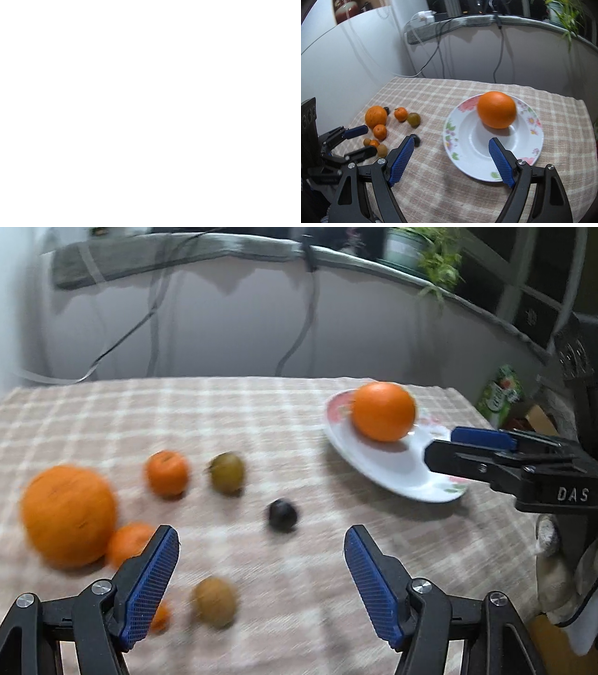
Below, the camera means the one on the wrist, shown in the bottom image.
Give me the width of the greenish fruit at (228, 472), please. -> roughly 30 mm
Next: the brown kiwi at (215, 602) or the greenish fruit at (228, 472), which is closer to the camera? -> the brown kiwi
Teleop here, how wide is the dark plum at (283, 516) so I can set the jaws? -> roughly 24 mm
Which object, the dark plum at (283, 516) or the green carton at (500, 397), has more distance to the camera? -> the green carton
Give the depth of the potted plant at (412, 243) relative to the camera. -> roughly 439 mm
